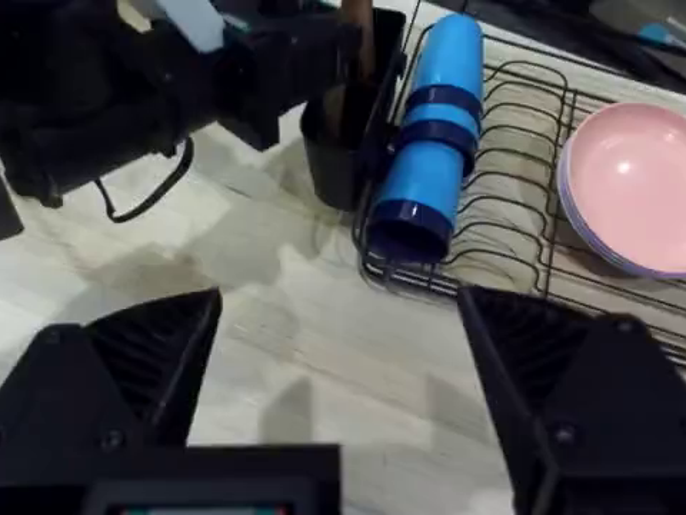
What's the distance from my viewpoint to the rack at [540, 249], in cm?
Roughly 52.6 centimeters.

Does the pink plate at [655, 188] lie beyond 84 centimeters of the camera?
No.

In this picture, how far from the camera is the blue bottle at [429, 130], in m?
Roughly 0.459 meters from the viewpoint.

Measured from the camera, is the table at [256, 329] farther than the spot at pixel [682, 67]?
No.

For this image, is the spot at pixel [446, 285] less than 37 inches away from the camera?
Yes.

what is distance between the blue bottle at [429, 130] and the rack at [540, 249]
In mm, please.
approx 173 millimeters

